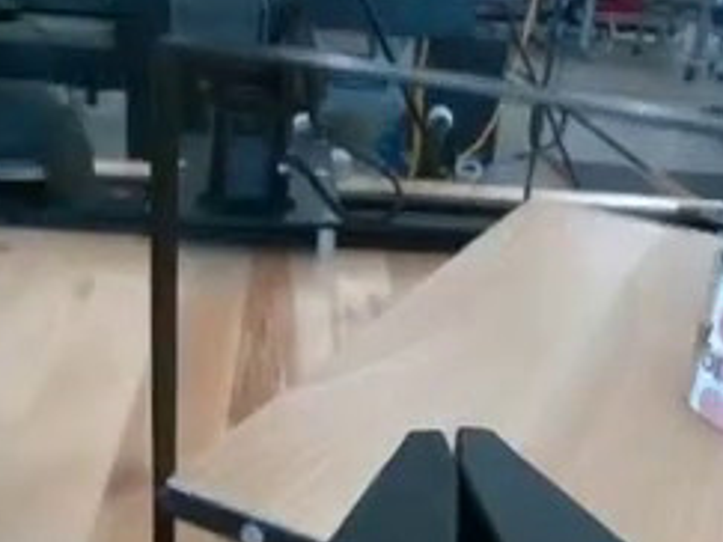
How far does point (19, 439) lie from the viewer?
397 mm

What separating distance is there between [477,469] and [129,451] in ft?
1.081

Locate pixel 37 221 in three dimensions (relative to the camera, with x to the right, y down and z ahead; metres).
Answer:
(-0.218, -0.032, 0.641)

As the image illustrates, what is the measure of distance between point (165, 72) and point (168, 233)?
0.152 ft

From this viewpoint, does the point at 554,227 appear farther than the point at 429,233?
No

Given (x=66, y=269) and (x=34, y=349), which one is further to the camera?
(x=66, y=269)

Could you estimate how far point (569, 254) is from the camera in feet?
1.767

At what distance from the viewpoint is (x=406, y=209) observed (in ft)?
2.271

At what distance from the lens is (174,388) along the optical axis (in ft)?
0.964

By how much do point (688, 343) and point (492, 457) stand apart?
0.364 m

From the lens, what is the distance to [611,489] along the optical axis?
31.3 cm

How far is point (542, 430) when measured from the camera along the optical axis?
348mm

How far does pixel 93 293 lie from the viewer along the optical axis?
1.799ft

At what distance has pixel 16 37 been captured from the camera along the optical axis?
1.029m

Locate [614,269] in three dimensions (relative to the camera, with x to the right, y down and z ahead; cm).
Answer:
(13.7, 0.0, 52.3)

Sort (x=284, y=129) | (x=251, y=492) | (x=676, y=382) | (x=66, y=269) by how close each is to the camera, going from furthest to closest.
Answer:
(x=284, y=129) → (x=66, y=269) → (x=676, y=382) → (x=251, y=492)

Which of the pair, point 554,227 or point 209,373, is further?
point 554,227

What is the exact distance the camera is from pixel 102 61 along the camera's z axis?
1038 millimetres

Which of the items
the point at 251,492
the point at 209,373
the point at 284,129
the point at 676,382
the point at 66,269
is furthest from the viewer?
the point at 284,129

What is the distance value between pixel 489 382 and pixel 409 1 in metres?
0.765

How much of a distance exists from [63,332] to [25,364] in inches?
1.65

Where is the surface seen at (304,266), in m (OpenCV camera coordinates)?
(-0.036, -0.002, 0.616)

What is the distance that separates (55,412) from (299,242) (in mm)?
256
